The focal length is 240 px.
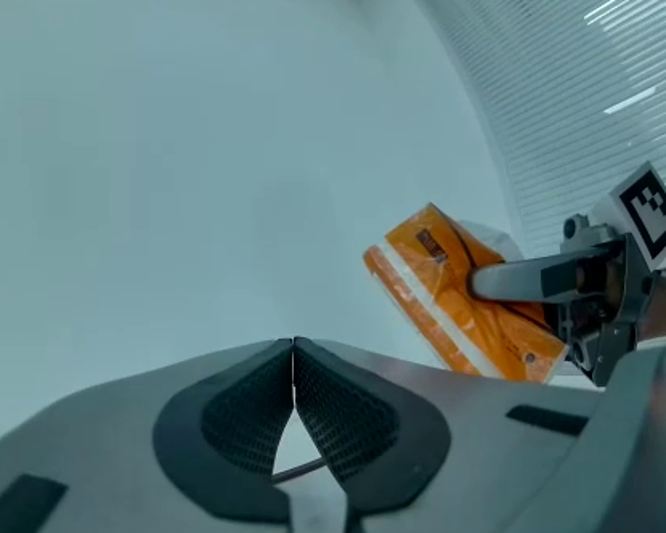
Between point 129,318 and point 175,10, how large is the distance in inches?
38.14

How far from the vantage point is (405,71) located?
0.844m

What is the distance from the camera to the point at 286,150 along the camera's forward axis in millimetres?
623

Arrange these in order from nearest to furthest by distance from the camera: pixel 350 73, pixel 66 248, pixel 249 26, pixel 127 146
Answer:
pixel 66 248
pixel 127 146
pixel 249 26
pixel 350 73

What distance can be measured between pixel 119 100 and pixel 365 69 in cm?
99.2

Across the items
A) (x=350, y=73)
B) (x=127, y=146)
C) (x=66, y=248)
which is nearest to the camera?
(x=66, y=248)

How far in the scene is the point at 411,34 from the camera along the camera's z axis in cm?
77.3

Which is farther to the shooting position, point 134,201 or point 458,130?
point 458,130

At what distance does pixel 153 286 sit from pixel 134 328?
0.314 feet

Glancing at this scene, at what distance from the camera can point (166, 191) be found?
0.434 m

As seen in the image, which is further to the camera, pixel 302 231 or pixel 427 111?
pixel 427 111

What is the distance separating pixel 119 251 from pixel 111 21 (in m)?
0.734

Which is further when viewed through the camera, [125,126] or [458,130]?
[458,130]

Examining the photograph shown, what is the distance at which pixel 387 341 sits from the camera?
0.779 meters

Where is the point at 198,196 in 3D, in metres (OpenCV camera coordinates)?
(-0.305, -0.154, 0.478)

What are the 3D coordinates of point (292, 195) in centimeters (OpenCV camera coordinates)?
(-10.5, -19.1, 62.4)

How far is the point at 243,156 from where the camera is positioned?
54.7 centimetres

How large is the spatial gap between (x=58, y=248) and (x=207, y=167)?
38.3 cm

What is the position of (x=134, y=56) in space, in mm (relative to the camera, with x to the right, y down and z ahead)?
(-522, -559, 357)

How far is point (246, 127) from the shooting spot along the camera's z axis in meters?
0.555

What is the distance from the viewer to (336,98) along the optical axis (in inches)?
29.84

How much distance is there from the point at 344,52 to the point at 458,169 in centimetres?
70.8

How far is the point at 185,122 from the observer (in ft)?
1.500
